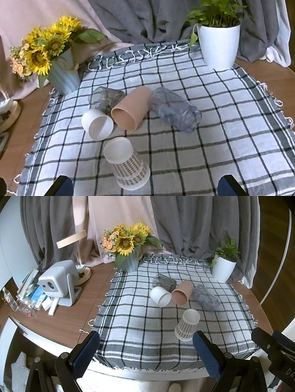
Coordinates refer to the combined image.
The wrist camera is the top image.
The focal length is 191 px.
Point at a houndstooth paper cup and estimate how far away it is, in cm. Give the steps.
Pixel: (127, 164)
Opposite edges: (112, 170), (139, 157)
Size in pixels = √((139 − 112)² + (170 − 157)²) = 30 px
True size ≈ 5.3 cm
Depth = focal length × true size / size in pixels = 191 × 5.3 / 30 = 33.7 cm
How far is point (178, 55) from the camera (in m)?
0.684
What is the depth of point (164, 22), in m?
0.613
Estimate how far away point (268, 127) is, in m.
0.380
